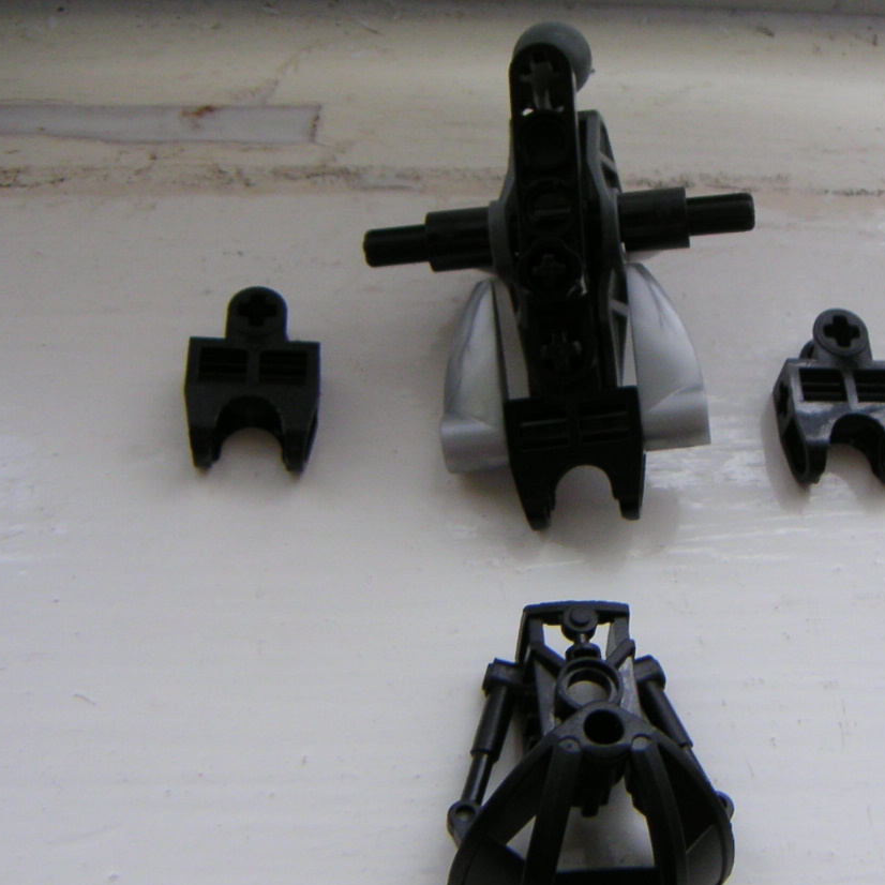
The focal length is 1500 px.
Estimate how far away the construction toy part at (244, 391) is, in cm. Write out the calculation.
Edges: (284, 300), (284, 463)
Actual size ≈ 2.1 cm
Apparent size = 463 - 300 = 163 px
Distance = focal length × actual size / apparent size = 1500 × 2.1 / 163 = 19.3 cm
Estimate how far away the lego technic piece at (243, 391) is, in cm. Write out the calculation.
Edges: (284, 300), (284, 464)
Actual size ≈ 2.1 cm
Apparent size = 464 - 300 = 164 px
Distance = focal length × actual size / apparent size = 1500 × 2.1 / 164 = 19.2 cm
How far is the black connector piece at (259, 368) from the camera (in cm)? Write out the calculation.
Edges: (284, 300), (285, 466)
Actual size ≈ 2.1 cm
Apparent size = √((285 - 284)² + (466 - 300)²) = 166 px
Distance = focal length × actual size / apparent size = 1500 × 2.1 / 166 = 19.0 cm
